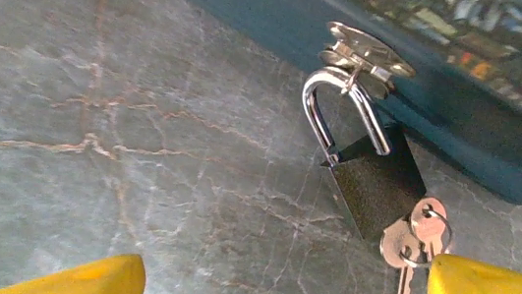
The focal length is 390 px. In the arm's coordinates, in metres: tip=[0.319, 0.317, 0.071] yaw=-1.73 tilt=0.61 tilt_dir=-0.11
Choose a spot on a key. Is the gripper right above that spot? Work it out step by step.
Key: at (427, 225)
Where the gripper would land: (292, 244)
Offset right in the picture ≈ 0.049 m
Offset up in the picture ≈ 0.007 m
Picture right, in the arm's axes = (cos(yaw), sin(yaw)) = (cos(-1.73), sin(-1.73)) = (-0.159, -0.987)
Picture up, in the arm's axes = (-sin(yaw), cos(yaw)) = (0.987, -0.159)
Move = offset right × picture right + offset up × picture up = 0.049 × (-0.159, -0.987) + 0.007 × (0.987, -0.159) = (-0.001, -0.049) m
Target = tip + move = (0.319, 0.317) + (-0.001, -0.049) = (0.318, 0.268) m
Distance to move = √((-0.001)² + (-0.049)²) = 0.049 m
Lined up (within 0.02 m)? 0.049 ≥ 0.02, so no
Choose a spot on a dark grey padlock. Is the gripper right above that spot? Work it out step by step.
Dark grey padlock: at (381, 186)
Where the gripper would land: (292, 244)
Offset right in the picture ≈ 0.030 m
Offset up in the picture ≈ 0.021 m
Picture right, in the arm's axes = (cos(yaw), sin(yaw)) = (cos(-1.73), sin(-1.73)) = (-0.159, -0.987)
Picture up, in the arm's axes = (-sin(yaw), cos(yaw)) = (0.987, -0.159)
Move = offset right × picture right + offset up × picture up = 0.030 × (-0.159, -0.987) + 0.021 × (0.987, -0.159) = (0.016, -0.033) m
Target = tip + move = (0.319, 0.317) + (0.016, -0.033) = (0.335, 0.284) m
Distance to move = √(0.016² + (-0.033)²) = 0.037 m
Lined up (within 0.02 m)? 0.037 ≥ 0.02, so no
